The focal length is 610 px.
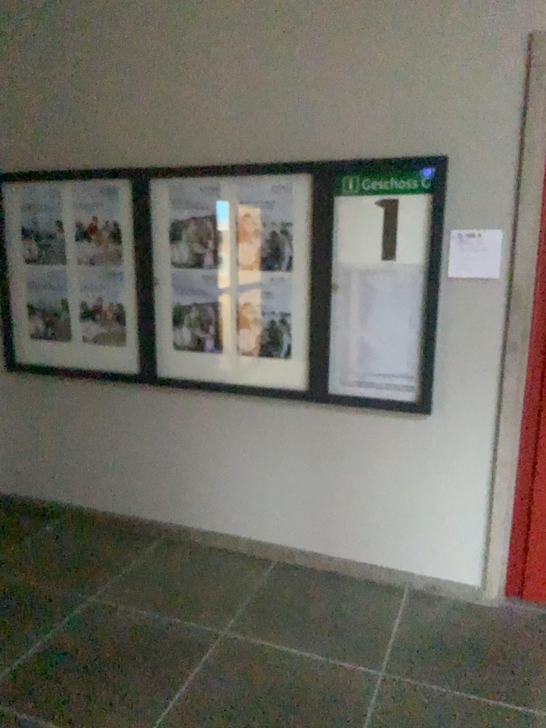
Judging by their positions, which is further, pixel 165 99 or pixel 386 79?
pixel 165 99

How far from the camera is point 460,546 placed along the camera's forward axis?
2.88m

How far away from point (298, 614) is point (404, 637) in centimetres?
46

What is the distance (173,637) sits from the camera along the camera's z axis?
2576mm

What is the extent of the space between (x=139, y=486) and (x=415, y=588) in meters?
1.60

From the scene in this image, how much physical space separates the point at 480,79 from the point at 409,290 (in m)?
0.91

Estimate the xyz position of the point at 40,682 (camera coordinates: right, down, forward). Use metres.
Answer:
(-0.87, 1.23, 2.30)

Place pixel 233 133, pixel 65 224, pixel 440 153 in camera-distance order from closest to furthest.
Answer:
1. pixel 440 153
2. pixel 233 133
3. pixel 65 224

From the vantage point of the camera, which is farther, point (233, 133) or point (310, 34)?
point (233, 133)

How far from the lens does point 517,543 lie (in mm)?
2824

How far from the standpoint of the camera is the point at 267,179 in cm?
290

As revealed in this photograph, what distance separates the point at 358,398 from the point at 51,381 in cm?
185

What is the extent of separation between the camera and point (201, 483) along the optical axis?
3355 millimetres

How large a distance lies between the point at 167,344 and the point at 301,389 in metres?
0.77

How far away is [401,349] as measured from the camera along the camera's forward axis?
283 centimetres

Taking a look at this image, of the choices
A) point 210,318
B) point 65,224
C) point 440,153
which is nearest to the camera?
point 440,153

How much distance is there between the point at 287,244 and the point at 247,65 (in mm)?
845

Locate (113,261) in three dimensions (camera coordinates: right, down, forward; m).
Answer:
(-0.85, -0.51, 3.30)

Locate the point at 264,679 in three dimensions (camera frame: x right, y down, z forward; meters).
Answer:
(-0.03, 1.23, 2.33)

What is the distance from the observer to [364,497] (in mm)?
3027

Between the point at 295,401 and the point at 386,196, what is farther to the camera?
the point at 295,401

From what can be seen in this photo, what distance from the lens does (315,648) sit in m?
2.52

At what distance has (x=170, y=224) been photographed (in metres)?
3.13
